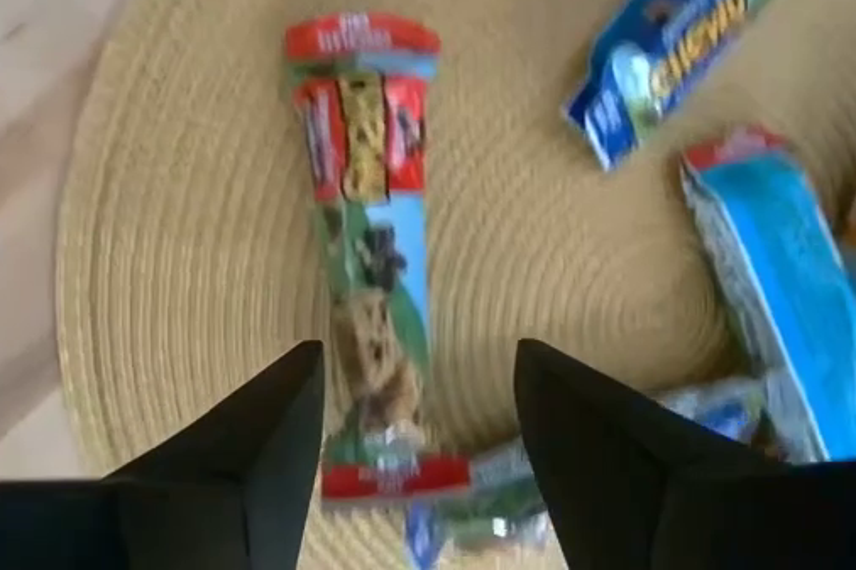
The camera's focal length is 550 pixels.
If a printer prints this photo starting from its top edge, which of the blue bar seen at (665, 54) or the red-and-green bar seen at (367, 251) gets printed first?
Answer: the blue bar
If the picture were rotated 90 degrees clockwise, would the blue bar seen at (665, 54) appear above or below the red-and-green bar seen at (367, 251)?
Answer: below
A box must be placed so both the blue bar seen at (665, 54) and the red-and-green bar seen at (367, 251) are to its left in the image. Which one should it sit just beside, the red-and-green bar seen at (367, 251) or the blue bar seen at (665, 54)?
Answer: the blue bar
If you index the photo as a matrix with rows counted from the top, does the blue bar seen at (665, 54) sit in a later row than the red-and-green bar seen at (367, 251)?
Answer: no
